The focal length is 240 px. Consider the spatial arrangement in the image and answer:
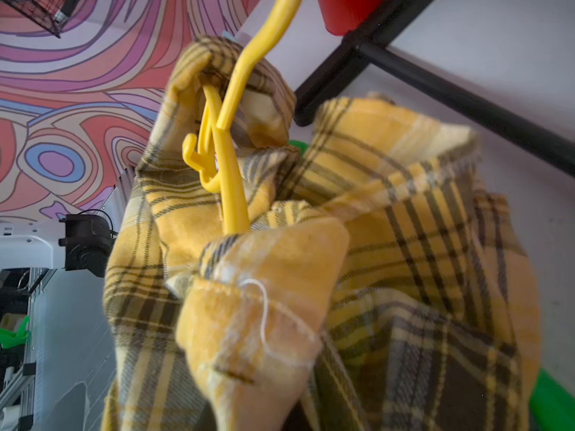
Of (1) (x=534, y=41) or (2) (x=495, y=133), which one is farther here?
(1) (x=534, y=41)

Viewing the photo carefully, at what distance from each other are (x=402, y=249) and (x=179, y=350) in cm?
10.7

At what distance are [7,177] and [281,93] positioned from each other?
0.739m

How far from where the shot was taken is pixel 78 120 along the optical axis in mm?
514

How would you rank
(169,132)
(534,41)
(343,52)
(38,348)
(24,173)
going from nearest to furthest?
(169,132)
(534,41)
(343,52)
(24,173)
(38,348)

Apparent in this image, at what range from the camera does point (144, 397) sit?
0.215 ft

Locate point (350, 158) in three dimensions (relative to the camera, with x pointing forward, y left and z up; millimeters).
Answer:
(144, -35, 30)

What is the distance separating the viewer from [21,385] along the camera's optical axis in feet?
1.815

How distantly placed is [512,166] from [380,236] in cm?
21.1

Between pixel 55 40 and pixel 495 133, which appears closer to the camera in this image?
pixel 495 133

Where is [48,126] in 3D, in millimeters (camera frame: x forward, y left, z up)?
(484, 549, 192)

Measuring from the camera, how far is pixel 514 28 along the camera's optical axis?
290 millimetres

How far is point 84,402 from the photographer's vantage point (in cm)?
42.7

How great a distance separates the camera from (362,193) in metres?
0.127

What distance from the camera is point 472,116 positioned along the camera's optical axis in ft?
0.838

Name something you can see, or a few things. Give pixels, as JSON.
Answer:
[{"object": "yellow hanger", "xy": [224, 123]}]

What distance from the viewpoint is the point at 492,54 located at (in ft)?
0.958

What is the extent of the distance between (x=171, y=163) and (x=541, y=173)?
31.3 centimetres
